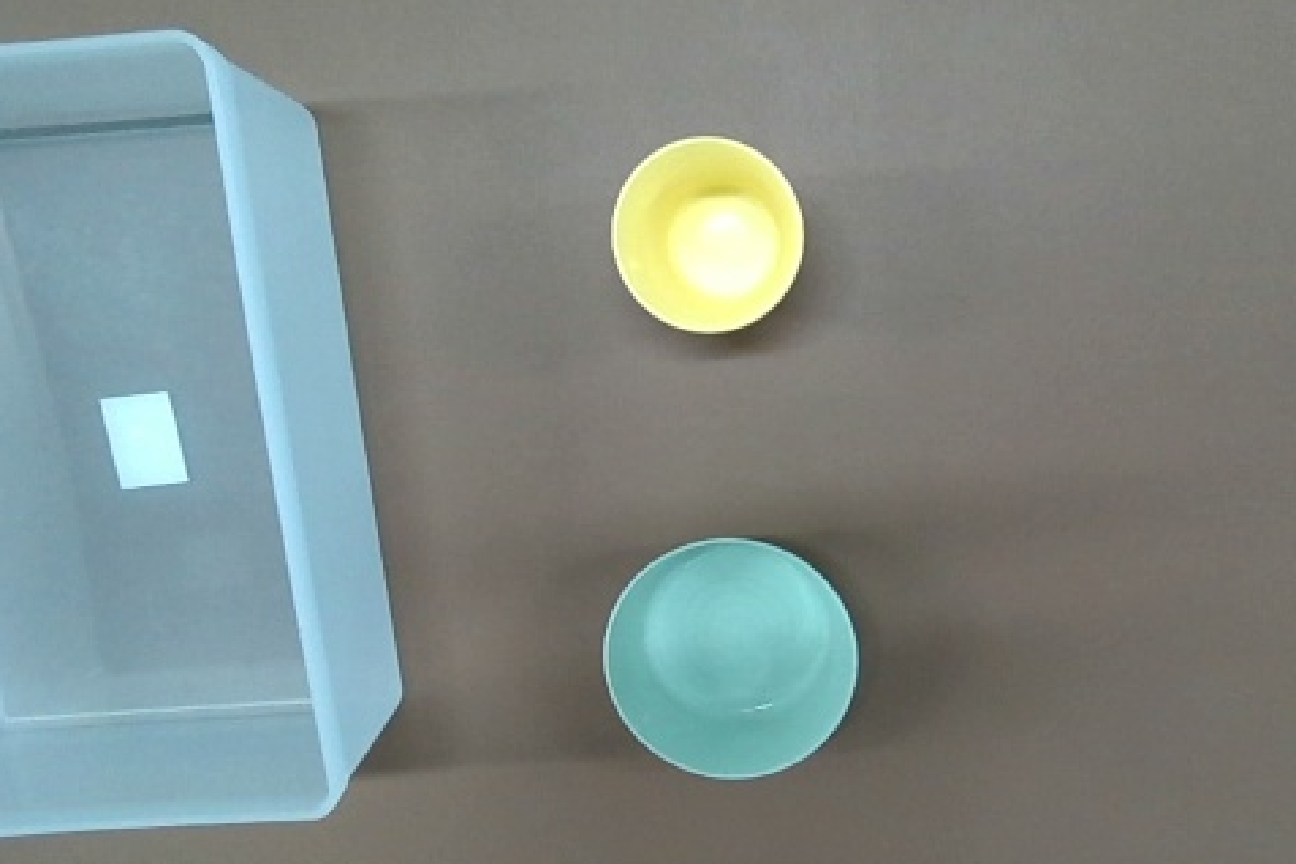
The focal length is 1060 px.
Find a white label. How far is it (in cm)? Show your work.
Position in the image: (137, 422)
Endpoints: (133, 394), (154, 484)
Span in pixels = √((154 - 133)² + (484 - 394)²) = 92 px
True span ≈ 4.6 cm
Depth = focal length × true span / span in pixels = 1060 × 4.6 / 92 = 53.0 cm
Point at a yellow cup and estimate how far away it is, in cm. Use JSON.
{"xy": [705, 221], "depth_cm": 49.0}
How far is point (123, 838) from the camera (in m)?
0.569
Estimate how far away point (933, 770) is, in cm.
55.3
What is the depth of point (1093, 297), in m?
0.501
